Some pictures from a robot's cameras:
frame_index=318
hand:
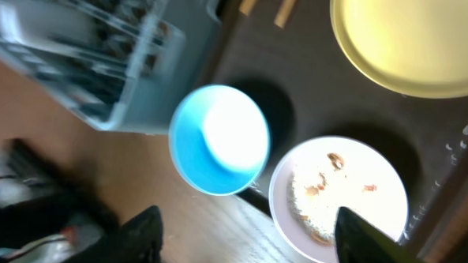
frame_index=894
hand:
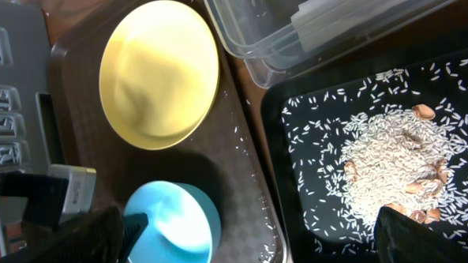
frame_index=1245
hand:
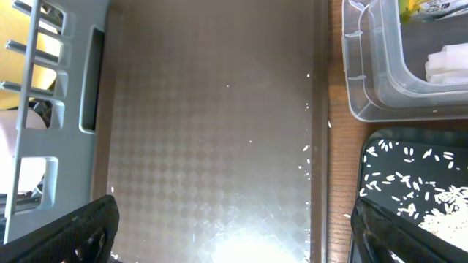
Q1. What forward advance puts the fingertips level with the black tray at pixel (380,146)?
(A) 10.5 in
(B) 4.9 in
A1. (B) 4.9 in

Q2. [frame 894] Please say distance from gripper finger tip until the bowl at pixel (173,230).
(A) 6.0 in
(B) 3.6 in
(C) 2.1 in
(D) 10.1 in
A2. (D) 10.1 in

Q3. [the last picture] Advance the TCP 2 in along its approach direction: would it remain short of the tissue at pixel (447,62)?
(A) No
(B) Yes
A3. (B) Yes

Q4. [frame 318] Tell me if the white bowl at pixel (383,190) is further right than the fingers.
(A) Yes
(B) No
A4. (A) Yes

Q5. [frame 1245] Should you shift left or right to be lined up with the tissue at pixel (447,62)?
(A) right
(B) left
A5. (A) right

